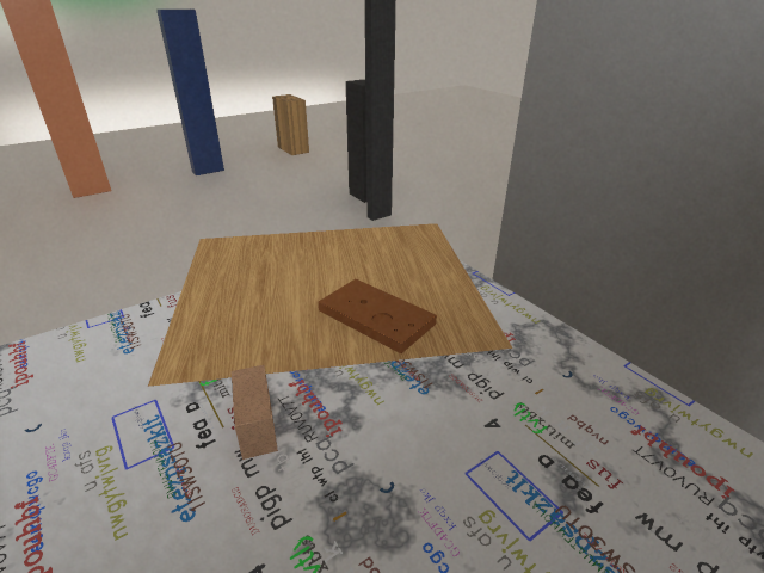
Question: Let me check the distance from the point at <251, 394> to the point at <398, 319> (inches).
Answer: 8.9 inches.

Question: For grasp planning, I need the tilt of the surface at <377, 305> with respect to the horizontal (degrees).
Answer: 0 deg.

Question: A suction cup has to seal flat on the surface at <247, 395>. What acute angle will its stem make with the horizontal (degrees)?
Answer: 90 deg.

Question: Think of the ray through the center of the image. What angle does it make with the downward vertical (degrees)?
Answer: 57 deg.

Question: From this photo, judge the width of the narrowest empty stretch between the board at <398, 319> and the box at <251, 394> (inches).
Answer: 5.9 inches.

